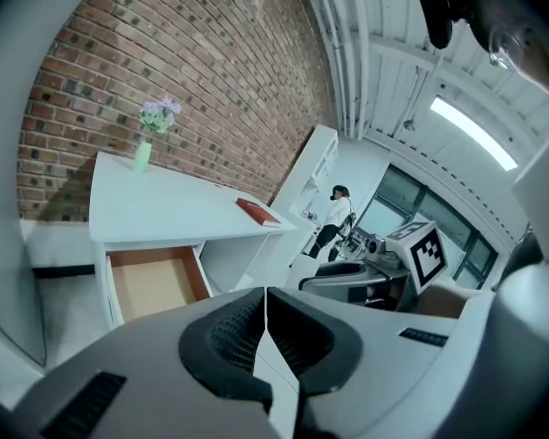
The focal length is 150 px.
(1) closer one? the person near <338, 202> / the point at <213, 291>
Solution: The point at <213, 291> is closer.
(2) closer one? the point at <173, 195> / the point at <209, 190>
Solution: The point at <173, 195> is closer.
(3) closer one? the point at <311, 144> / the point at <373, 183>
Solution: The point at <311, 144> is closer.
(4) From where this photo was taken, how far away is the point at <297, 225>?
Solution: Depth: 1.95 meters.
